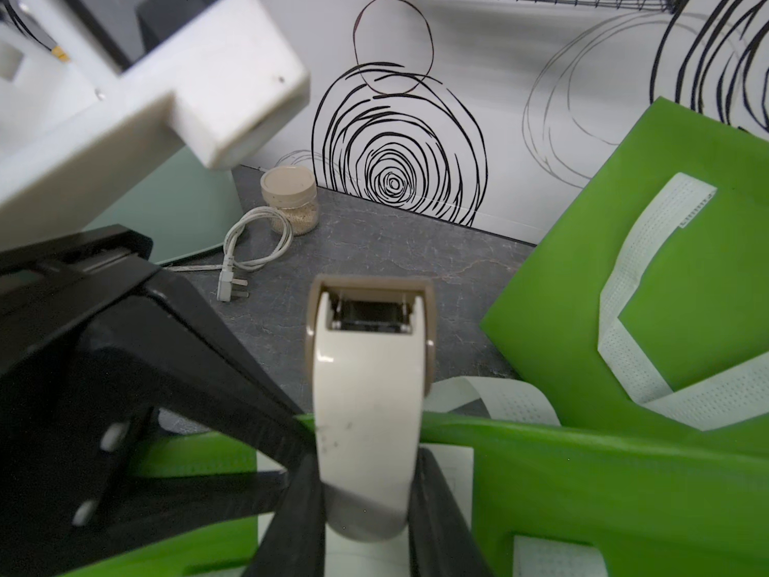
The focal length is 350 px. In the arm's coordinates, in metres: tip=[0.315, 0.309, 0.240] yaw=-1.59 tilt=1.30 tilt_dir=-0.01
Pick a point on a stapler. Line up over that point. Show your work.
Stapler: pixel (368, 392)
Going straight down, the gripper lands at: (366, 469)
Error right in the image ≈ 0.002 m
Error up in the image ≈ -0.001 m
Image right, in the arm's axes = (cos(yaw), sin(yaw)) = (cos(-1.59), sin(-1.59)) = (-0.019, -1.000)
Image up, in the arm's axes = (-sin(yaw), cos(yaw)) = (1.000, -0.019)
Move = error right * image right + error up * image up = 0.002 * (-0.019, -1.000) + (-0.001) * (1.000, -0.019) = (-0.001, -0.002) m
Target = tip + move = (0.315, 0.309) + (-0.001, -0.002) = (0.314, 0.307) m
Length of the move = sqrt((-0.001)^2 + (-0.002)^2) = 0.002 m
Lined up already (within 0.02 m)? 0.002 < 0.02, so yes
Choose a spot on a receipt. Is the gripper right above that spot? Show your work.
Receipt: pixel (457, 462)
Going straight down, the gripper lands at: (366, 469)
Error right in the image ≈ 0.029 m
Error up in the image ≈ 0.008 m
Image right, in the arm's axes = (cos(yaw), sin(yaw)) = (cos(-1.59), sin(-1.59)) = (-0.019, -1.000)
Image up, in the arm's axes = (-sin(yaw), cos(yaw)) = (1.000, -0.019)
Move = error right * image right + error up * image up = 0.029 * (-0.019, -1.000) + 0.008 * (1.000, -0.019) = (0.007, -0.029) m
Target = tip + move = (0.315, 0.309) + (0.007, -0.029) = (0.322, 0.280) m
Length of the move = sqrt(0.007^2 + (-0.029)^2) = 0.030 m
Lined up (within 0.02 m)? 0.030 >= 0.02, so no
